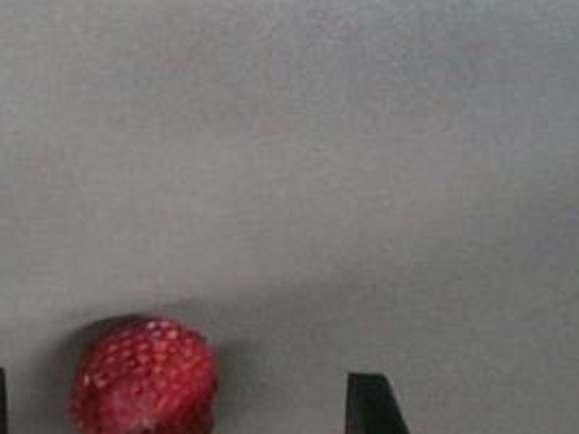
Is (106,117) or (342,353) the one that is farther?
(342,353)

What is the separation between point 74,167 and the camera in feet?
0.591

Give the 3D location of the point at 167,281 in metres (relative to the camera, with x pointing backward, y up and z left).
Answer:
(-0.189, -0.014, 0.028)

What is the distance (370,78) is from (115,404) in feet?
0.296

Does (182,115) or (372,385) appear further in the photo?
(182,115)

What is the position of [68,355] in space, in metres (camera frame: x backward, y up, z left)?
(-0.187, -0.030, 0.049)

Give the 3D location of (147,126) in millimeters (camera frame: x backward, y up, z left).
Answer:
(-182, 20, 31)

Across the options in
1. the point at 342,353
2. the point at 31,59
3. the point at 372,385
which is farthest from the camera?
the point at 342,353

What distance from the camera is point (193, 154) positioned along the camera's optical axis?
0.186 m

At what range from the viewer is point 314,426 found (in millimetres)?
203

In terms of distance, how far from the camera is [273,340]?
0.648 feet

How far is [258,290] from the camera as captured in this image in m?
0.195

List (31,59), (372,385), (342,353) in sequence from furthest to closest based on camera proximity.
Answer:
(342,353) → (31,59) → (372,385)

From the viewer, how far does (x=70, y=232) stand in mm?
182

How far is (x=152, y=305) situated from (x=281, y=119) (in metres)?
0.051

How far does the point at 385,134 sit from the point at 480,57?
30 mm

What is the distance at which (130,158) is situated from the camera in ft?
0.600

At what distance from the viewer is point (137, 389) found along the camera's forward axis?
0.167 metres

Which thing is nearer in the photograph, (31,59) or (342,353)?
(31,59)

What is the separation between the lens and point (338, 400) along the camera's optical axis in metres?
0.204

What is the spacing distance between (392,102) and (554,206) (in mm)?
49

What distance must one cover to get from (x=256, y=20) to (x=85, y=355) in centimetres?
8.2

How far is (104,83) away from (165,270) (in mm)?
44
